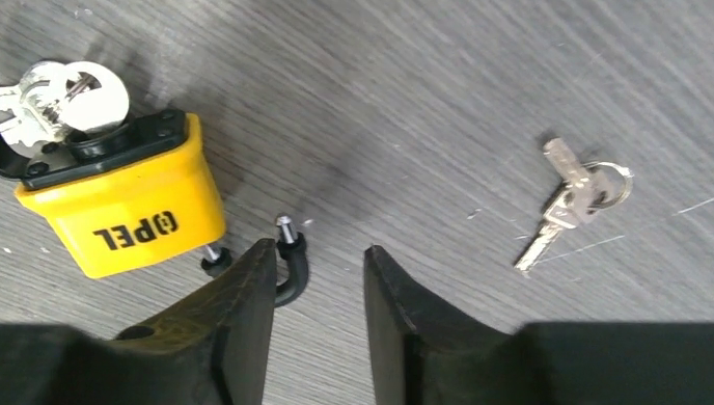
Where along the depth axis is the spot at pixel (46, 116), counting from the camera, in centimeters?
Maybe 12.3 centimeters.
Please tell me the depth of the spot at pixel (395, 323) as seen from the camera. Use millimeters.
It's 83 millimeters away.
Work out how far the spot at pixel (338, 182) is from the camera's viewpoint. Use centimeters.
15.8 centimeters.
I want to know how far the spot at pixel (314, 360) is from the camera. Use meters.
Estimated at 0.196 meters.
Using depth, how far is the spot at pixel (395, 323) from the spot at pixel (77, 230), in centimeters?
They're about 9.1 centimeters apart.
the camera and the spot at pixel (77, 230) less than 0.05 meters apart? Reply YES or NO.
NO.
